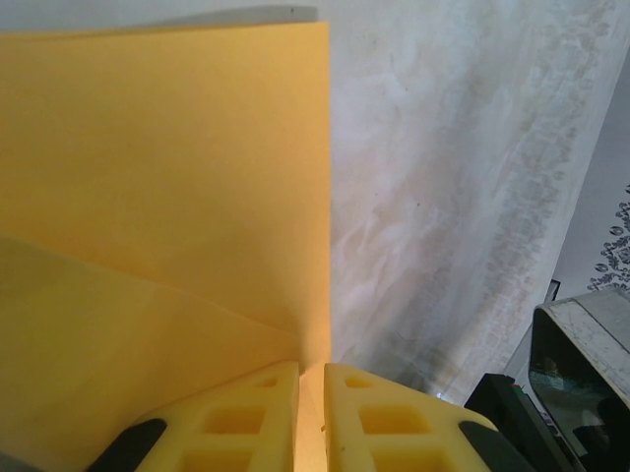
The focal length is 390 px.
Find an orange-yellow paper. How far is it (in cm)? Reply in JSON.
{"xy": [164, 157], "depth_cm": 5.4}
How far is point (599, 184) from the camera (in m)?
0.50
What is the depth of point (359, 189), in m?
0.09
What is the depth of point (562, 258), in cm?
57.4
